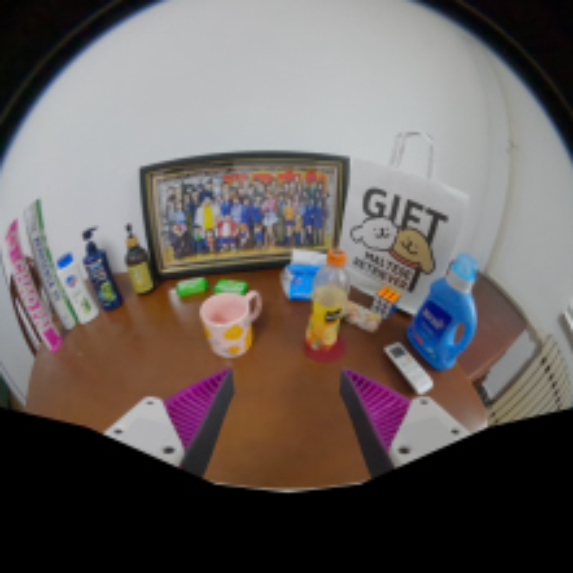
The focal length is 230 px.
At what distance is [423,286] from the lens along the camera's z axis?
49.9cm

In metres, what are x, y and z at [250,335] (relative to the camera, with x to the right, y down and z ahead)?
(-0.073, 0.099, 0.445)

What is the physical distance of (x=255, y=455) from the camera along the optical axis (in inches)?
10.86

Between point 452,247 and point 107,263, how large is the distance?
0.86 meters

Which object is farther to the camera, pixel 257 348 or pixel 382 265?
pixel 382 265

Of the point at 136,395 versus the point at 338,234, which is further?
the point at 338,234

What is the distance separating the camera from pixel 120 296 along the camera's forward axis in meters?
0.53

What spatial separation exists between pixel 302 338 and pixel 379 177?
0.42 meters

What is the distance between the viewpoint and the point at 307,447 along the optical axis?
29.0 cm

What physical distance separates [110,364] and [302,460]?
444mm

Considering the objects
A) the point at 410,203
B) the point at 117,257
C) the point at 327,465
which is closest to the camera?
the point at 327,465

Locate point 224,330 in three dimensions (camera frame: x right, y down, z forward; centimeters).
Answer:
(-10.9, 7.7, 38.1)

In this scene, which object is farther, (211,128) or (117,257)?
(117,257)

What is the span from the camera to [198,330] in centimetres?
48.6

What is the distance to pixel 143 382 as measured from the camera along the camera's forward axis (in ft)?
1.17

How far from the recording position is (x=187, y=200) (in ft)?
1.85

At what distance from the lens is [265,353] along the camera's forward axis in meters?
0.45

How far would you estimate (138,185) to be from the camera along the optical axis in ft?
1.76

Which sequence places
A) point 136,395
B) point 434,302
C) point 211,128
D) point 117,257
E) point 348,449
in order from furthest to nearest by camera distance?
point 117,257 → point 211,128 → point 434,302 → point 136,395 → point 348,449

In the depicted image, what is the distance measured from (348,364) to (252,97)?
759 mm

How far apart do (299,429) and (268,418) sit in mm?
55

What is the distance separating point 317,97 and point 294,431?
87.2 cm

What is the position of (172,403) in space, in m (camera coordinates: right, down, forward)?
(-0.058, 0.059, 0.093)
